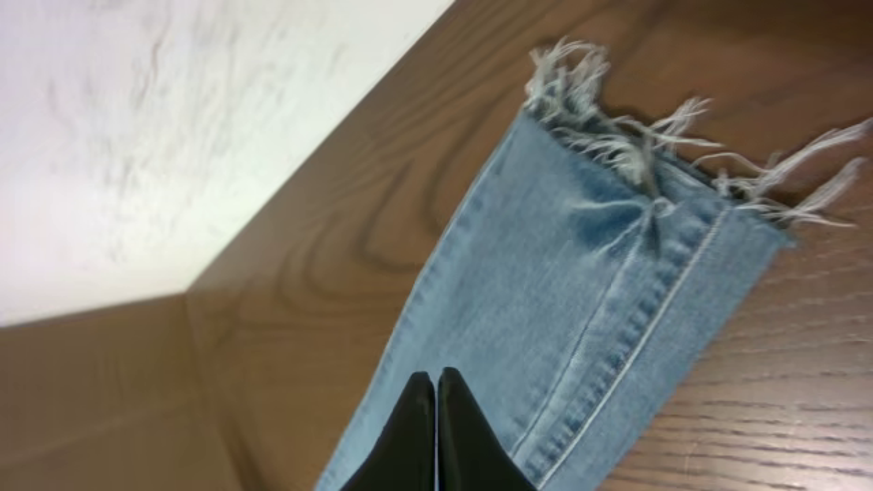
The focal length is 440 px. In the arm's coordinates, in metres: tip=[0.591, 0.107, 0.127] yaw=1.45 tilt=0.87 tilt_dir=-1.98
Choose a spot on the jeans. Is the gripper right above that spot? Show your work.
Jeans: pixel (604, 253)
Spot straight below the gripper: (678, 287)
Error right in the image ≈ -0.032 m
Error up in the image ≈ 0.008 m
Image right, in the arm's axes = (cos(yaw), sin(yaw)) = (cos(1.45), sin(1.45)) = (0.121, 0.993)
Image up, in the arm's axes = (-sin(yaw), cos(yaw)) = (-0.993, 0.121)
Move = error right × image right + error up × image up = -0.032 × (0.121, 0.993) + 0.008 × (-0.993, 0.121) = (-0.012, -0.031) m
New position = tip + move = (0.591, 0.107) + (-0.012, -0.031) = (0.579, 0.076) m
Distance to move = √((-0.012)² + (-0.031)²) = 0.033 m
Lined up (within 0.02 m)? 0.033 ≥ 0.02, so no
